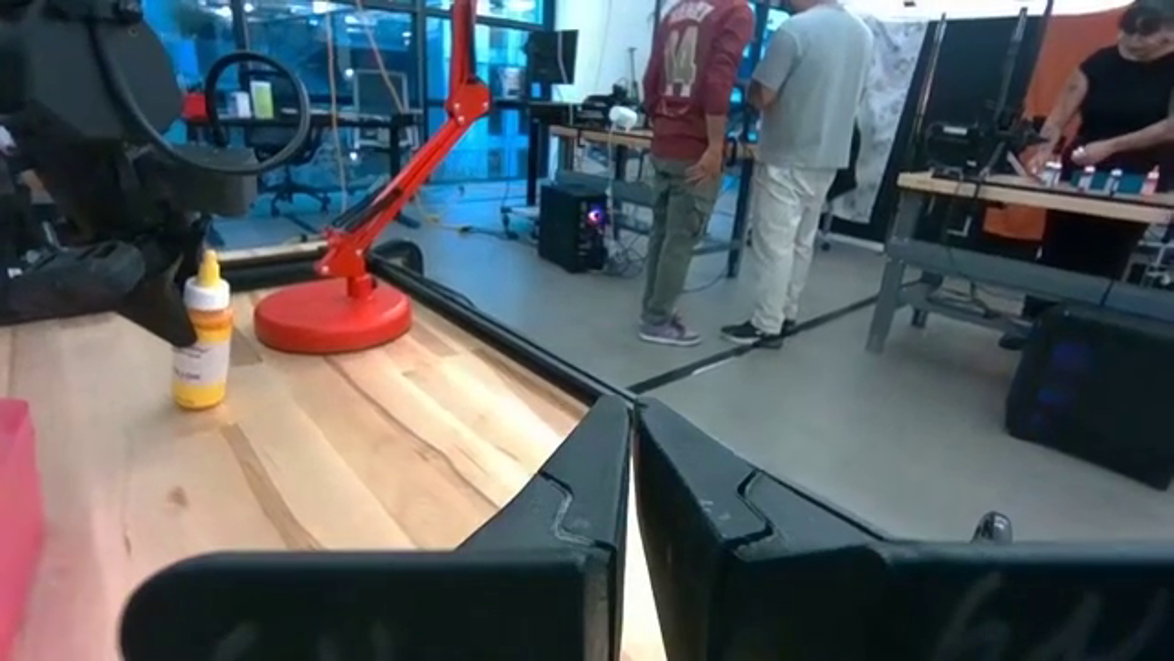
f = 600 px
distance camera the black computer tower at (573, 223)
Maybe 330.0 centimeters.
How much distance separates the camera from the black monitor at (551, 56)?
Somewhere near 367.2 centimeters.
